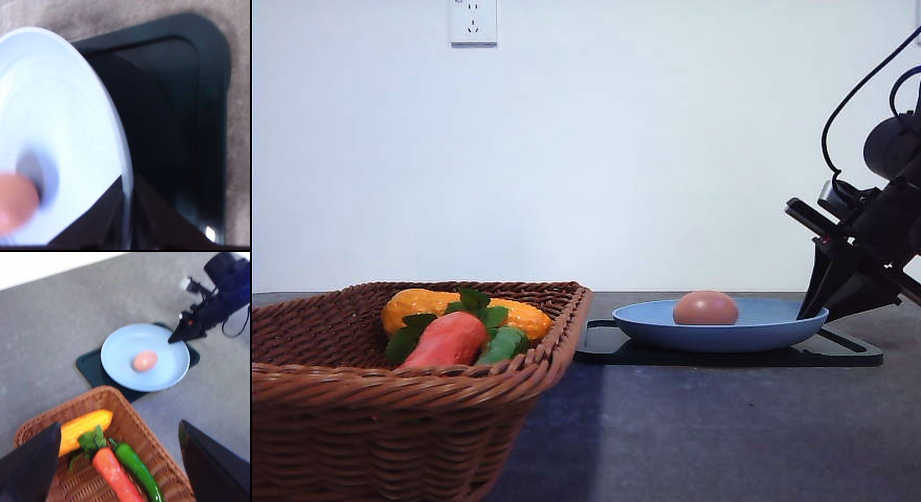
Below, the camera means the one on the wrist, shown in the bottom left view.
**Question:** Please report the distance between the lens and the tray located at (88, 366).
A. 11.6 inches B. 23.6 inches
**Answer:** B

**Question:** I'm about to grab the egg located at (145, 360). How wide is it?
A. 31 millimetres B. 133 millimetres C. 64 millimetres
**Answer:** C

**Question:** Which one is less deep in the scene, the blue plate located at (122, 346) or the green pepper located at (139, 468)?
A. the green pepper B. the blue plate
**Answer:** A

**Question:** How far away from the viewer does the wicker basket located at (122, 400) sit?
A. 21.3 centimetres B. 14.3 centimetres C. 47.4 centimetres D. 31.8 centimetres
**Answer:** C

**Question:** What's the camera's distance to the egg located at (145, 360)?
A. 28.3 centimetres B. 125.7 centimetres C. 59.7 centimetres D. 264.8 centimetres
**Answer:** C

